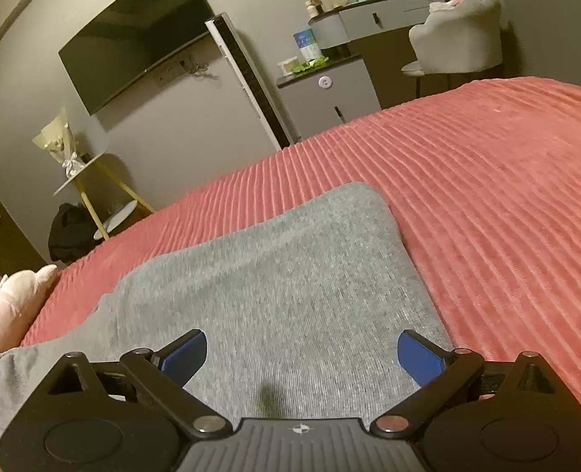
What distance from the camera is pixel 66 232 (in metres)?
1.707

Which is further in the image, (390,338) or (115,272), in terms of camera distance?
(115,272)

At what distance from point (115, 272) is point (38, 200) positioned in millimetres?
2269

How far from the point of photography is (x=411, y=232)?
0.246 metres

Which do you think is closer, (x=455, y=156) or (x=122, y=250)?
(x=455, y=156)

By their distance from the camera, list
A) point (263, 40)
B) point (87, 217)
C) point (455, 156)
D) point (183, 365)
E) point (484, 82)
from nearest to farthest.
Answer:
point (183, 365)
point (455, 156)
point (484, 82)
point (263, 40)
point (87, 217)

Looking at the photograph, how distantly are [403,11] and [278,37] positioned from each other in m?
0.672

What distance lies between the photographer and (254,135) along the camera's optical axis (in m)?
1.801

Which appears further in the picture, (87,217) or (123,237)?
(87,217)

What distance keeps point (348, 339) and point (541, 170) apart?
25.0cm

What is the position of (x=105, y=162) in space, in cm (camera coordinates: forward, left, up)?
(184.2, 127.7, 53.2)

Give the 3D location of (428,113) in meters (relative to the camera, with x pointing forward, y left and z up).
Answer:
(0.423, -0.210, 0.194)

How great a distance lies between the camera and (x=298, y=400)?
156mm

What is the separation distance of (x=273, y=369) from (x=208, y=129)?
6.013ft

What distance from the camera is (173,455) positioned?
0.044 metres

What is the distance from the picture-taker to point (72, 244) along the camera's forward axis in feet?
5.548

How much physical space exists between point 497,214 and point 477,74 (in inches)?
46.38

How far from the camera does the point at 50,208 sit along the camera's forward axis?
1945mm

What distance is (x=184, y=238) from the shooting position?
43.6 cm

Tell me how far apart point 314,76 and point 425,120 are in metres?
0.972

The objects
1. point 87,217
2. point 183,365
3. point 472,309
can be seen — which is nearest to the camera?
point 183,365

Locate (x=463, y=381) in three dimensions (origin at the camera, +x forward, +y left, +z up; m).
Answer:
(0.067, -0.046, -0.038)

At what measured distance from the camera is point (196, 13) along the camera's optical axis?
52.17 inches
